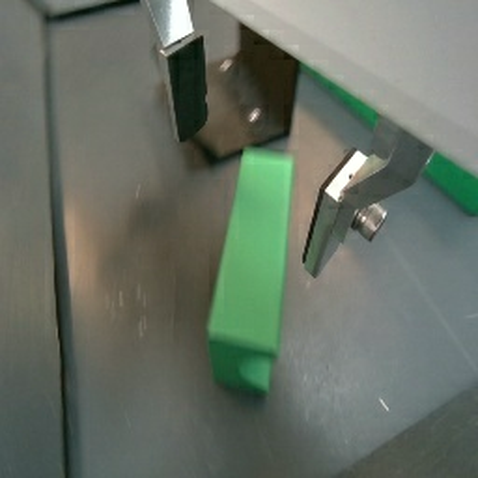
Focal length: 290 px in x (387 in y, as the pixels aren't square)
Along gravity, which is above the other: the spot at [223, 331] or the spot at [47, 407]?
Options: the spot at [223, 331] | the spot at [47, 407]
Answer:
the spot at [223, 331]
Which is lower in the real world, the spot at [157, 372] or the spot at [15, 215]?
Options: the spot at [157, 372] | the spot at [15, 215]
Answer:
the spot at [157, 372]
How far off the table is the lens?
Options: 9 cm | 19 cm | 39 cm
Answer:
19 cm
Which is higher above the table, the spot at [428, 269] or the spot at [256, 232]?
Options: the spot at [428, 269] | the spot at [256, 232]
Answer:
the spot at [256, 232]
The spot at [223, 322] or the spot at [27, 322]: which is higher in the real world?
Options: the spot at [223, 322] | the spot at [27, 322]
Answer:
the spot at [223, 322]
